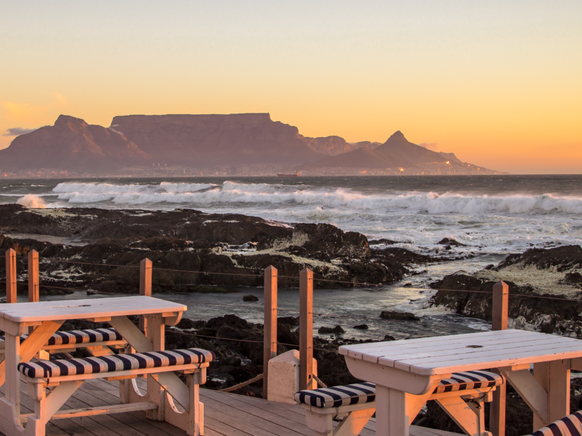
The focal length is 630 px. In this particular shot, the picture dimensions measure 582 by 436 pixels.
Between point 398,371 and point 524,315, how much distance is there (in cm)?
647

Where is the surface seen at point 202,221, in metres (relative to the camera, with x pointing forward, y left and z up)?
(22.44, 3.12, -0.11)

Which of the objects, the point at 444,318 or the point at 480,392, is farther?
the point at 444,318

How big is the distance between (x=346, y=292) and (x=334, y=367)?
5.51m

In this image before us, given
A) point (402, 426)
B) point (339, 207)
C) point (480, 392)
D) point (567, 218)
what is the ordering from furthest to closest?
point (339, 207) > point (567, 218) > point (480, 392) > point (402, 426)

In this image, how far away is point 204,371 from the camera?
3.51 m

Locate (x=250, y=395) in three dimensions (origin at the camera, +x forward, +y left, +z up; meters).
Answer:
(4.85, 0.31, -1.36)

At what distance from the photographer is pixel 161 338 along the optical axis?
3865mm

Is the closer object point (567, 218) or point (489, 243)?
point (489, 243)

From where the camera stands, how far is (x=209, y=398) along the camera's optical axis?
4299mm

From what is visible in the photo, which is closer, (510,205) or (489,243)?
(489,243)

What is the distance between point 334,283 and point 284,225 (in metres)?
9.43

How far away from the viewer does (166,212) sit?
25.9 m

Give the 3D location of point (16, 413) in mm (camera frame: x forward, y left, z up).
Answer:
(3481, 1496, -1066)

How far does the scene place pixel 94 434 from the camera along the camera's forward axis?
11.6 feet

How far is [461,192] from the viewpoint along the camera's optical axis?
162 feet

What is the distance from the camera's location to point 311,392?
2768 millimetres

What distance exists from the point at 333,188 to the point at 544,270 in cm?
3971

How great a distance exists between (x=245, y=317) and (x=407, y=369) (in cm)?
696

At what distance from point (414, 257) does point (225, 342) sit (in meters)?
9.51

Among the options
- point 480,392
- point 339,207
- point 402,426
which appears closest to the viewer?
point 402,426

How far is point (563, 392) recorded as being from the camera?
2766 millimetres

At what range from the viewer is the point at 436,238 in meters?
20.2
